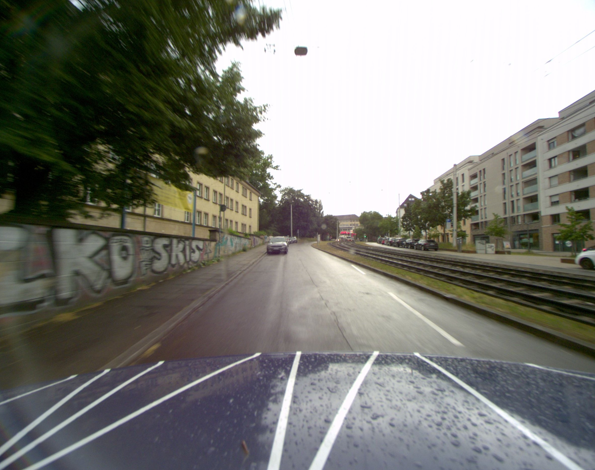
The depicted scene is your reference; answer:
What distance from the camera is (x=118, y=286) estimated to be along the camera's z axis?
540 centimetres

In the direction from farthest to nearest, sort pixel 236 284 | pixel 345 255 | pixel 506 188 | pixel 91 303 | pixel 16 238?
1. pixel 506 188
2. pixel 345 255
3. pixel 236 284
4. pixel 91 303
5. pixel 16 238

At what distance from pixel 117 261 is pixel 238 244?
12877 millimetres

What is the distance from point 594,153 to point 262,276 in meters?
45.1

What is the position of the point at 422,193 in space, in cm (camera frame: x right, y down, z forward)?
(2069, -682, 3798)

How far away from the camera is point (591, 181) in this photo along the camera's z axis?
95.7 ft

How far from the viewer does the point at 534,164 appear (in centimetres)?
4094

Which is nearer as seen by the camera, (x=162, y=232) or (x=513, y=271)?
(x=513, y=271)

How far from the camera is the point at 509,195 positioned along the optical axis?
1682 inches

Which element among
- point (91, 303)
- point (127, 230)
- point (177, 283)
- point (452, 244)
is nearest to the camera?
point (91, 303)

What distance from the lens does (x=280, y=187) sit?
260ft

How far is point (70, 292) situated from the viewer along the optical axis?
13.7ft

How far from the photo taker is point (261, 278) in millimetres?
9282

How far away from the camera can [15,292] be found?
334 centimetres

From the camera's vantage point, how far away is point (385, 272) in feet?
31.2

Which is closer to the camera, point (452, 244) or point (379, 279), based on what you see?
point (379, 279)

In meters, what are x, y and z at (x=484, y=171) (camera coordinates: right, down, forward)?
(40.83, -13.80, 49.91)

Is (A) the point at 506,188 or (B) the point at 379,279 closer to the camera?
(B) the point at 379,279

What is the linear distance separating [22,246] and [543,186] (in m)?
54.2

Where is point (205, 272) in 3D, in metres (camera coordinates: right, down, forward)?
(-3.83, 1.57, 9.57)

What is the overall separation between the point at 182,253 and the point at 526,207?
2119 inches

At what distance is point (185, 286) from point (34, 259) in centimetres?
388

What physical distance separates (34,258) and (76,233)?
751mm
